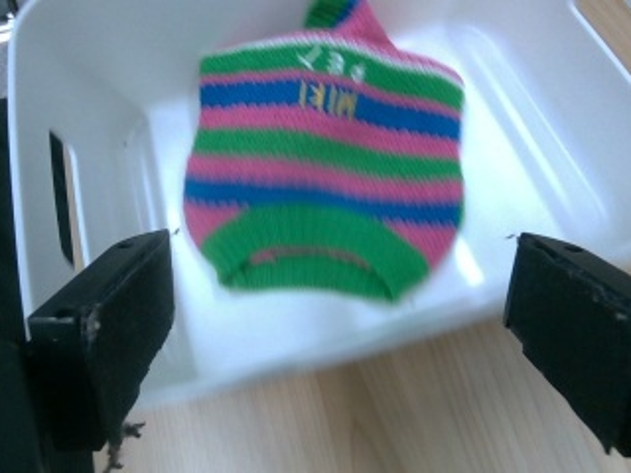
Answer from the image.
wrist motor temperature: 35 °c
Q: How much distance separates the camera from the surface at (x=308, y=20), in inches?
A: 10.3
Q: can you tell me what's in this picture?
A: a knitted item with pink, green and blue stripes lies in a white plastic bin on a wooden surface, with two black gripper jaws in front.
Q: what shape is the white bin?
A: rectangular with rounded corners
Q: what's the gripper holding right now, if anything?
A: nothing, the jaws are open
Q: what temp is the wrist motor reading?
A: 35 °c
